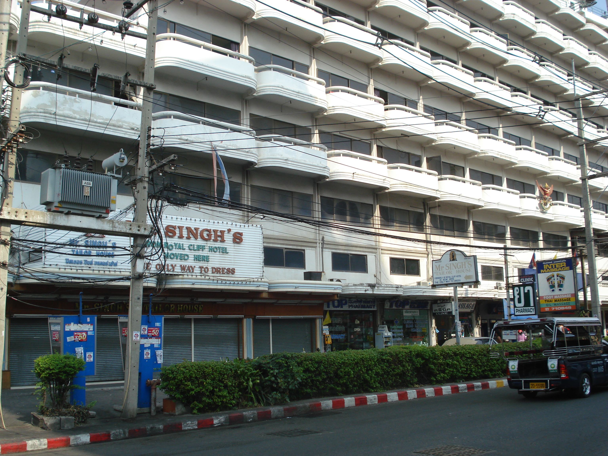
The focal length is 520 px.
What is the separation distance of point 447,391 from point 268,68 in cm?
1468

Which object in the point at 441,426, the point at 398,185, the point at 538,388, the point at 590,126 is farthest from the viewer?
the point at 590,126

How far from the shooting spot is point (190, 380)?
11.5 meters

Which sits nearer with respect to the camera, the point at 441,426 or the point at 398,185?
the point at 441,426

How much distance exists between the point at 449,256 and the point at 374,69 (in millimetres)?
12010

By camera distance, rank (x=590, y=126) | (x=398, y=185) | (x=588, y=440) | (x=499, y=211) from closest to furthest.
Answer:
(x=588, y=440) < (x=398, y=185) < (x=499, y=211) < (x=590, y=126)

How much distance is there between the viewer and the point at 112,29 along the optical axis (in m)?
12.2

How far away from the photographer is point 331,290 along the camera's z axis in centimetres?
2092

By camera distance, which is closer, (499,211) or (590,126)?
(499,211)

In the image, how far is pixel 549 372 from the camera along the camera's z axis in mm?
12680

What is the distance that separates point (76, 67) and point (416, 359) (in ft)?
39.3

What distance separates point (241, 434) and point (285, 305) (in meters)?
11.4

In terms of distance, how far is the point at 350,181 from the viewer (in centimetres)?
2411

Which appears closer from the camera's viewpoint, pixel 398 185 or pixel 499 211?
pixel 398 185

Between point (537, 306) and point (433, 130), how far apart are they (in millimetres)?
11026

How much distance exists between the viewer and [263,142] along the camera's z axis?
2169cm

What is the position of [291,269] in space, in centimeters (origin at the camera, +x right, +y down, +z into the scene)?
(-54, 177, 2231)

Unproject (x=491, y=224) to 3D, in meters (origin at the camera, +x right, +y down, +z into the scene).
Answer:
(11.48, -0.21, 32.16)

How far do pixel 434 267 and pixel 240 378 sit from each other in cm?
1120

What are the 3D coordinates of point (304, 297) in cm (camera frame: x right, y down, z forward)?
(4, 281, 2128)

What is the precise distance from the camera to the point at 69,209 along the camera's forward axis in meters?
10.1

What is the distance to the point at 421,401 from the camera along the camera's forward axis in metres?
14.0

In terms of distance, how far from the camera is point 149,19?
11.7 meters
